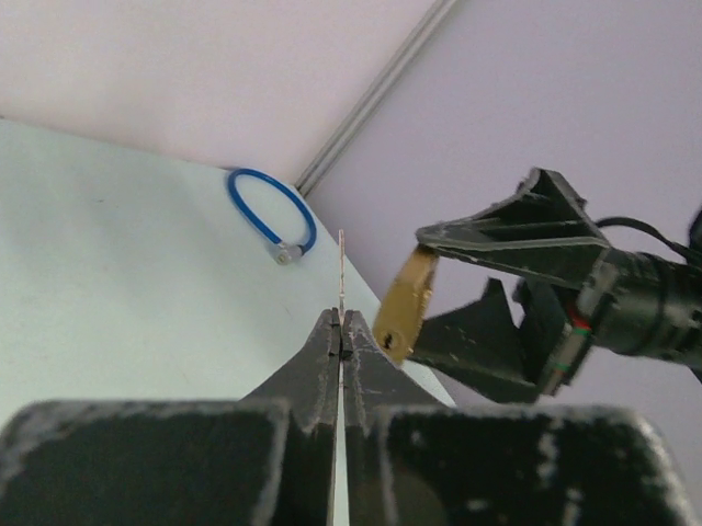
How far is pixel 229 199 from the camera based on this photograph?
754mm

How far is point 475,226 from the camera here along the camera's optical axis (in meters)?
0.225

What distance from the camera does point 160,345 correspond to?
0.464 m

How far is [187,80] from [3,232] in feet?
1.094

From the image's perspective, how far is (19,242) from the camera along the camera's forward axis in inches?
17.35

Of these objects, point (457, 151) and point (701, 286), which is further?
point (457, 151)

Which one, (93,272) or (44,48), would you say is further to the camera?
(44,48)

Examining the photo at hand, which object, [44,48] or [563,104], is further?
[563,104]

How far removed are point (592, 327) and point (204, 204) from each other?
0.593 meters

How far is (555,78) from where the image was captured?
74.4cm

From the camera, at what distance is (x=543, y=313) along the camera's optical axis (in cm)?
24.6

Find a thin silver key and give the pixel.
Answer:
(341, 265)

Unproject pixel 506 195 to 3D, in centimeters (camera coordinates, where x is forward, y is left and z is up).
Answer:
(78.4, -25.8, 11.2)

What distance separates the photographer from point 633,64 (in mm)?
686

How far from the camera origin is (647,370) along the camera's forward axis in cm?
66.6

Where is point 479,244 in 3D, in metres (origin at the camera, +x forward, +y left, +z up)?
(0.207, -0.056, 0.008)

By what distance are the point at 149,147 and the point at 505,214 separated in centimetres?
61.7

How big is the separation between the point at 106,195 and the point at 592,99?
701mm
